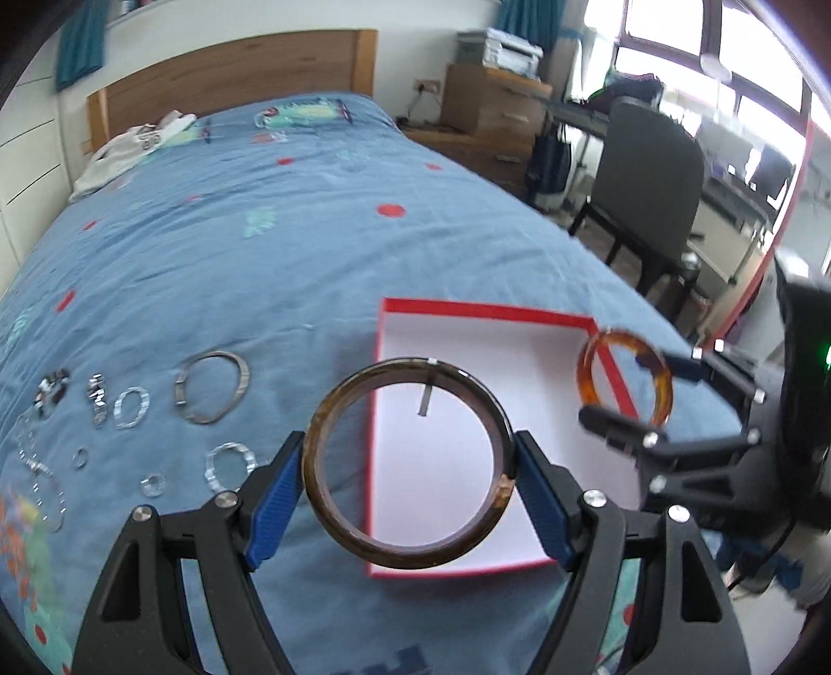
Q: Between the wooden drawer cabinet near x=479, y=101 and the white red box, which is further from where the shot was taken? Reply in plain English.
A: As for the white red box and the wooden drawer cabinet near x=479, y=101, the farther away is the wooden drawer cabinet.
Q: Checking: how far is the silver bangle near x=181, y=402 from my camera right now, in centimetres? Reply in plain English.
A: Measured from the camera, the silver bangle near x=181, y=402 is 21.0 cm away.
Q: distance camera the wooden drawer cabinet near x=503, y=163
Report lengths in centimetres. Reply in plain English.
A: Measured from the camera, the wooden drawer cabinet near x=503, y=163 is 153.9 cm away.
